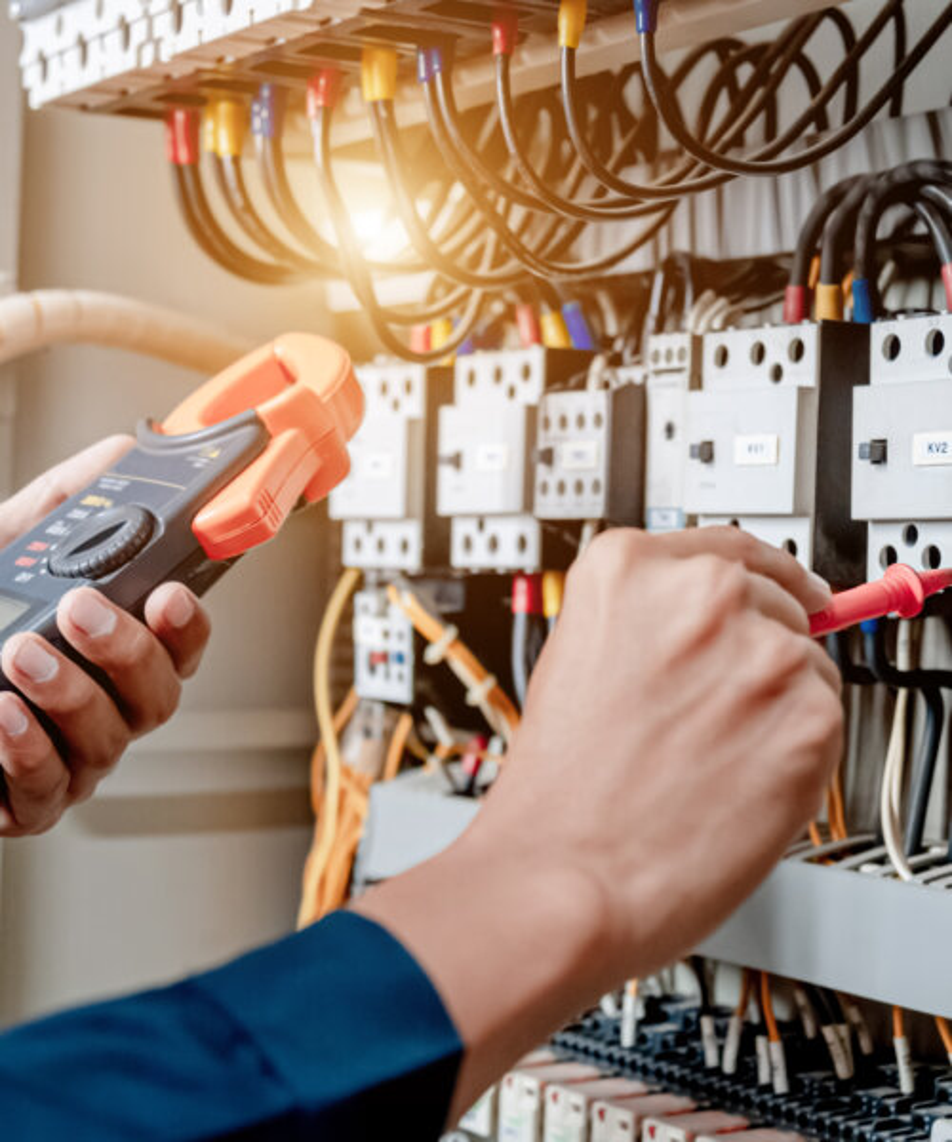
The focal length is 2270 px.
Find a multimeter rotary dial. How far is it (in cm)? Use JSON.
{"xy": [103, 543], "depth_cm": 64.3}
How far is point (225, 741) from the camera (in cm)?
96.3
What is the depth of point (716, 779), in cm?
40.8
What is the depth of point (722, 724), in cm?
41.0
